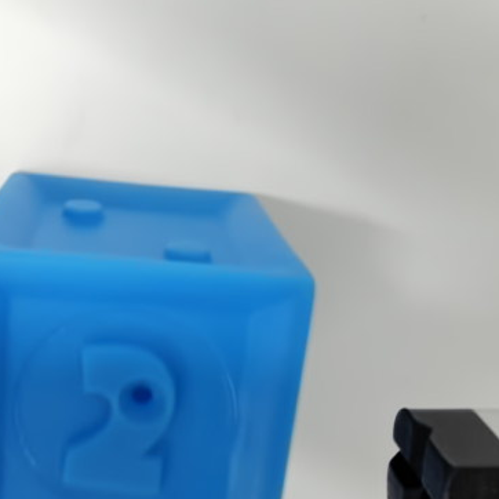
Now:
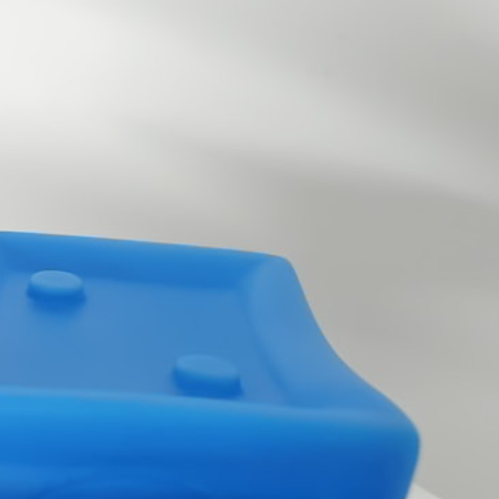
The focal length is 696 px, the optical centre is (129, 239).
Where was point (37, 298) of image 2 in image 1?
moved
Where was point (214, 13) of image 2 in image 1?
out of view
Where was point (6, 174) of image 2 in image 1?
out of view
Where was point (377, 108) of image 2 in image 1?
out of view
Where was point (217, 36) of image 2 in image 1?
out of view
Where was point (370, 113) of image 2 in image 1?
out of view
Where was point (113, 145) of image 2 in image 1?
out of view
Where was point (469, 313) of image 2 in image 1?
out of view
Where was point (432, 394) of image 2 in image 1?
out of view
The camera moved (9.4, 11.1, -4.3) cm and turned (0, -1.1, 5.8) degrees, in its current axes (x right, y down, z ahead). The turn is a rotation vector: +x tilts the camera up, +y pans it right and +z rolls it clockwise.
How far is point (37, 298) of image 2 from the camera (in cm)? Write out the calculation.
In image 1: it moved, so can't triangulate
Estimated depth ≈ 9.2 cm
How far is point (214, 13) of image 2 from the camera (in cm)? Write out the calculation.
In image 1: out of view, so can't triangulate
Estimated depth ≈ 21.2 cm
